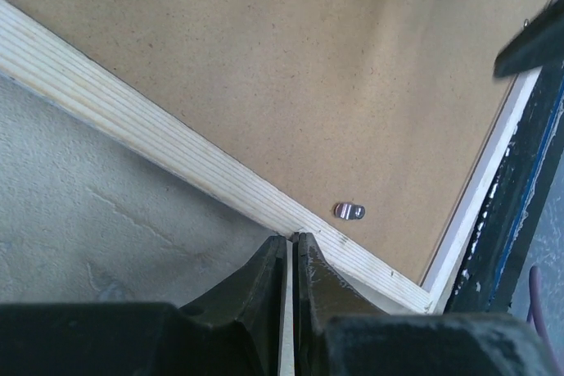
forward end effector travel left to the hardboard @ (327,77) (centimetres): 5.9
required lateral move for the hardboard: right
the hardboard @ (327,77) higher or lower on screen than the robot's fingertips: higher
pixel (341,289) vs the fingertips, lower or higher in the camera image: lower
